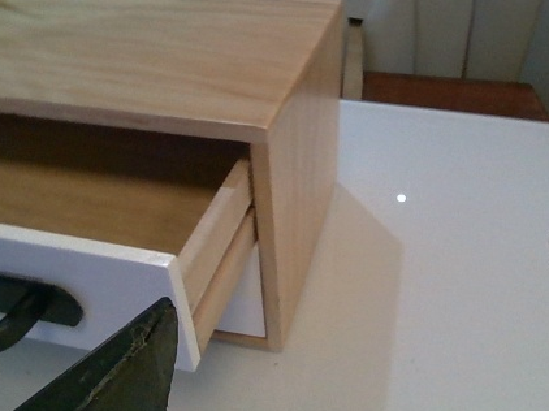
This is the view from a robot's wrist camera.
In the gripper's forward direction, the gap from the tips to the drawer seen at x=74, y=263 measures 11.3 centimetres.
The lateral move that lines the hand up with the drawer seen at x=74, y=263 is 13.2 centimetres left.
